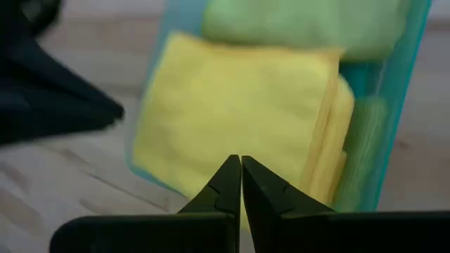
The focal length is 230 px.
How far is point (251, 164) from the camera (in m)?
0.094
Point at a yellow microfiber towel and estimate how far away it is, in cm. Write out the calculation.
Position in the image: (240, 100)
Edge pixels: (141, 111), (327, 130)
Apparent span = √((327 - 141)² + (130 - 111)²) = 187 px
Physical span ≈ 14.1 cm
Depth = focal length × physical span / apparent span = 230 × 14.1 / 187 = 17.3 cm
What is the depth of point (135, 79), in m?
0.303
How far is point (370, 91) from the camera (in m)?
0.177
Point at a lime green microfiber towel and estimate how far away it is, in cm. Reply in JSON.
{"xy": [360, 25], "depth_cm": 15.6}
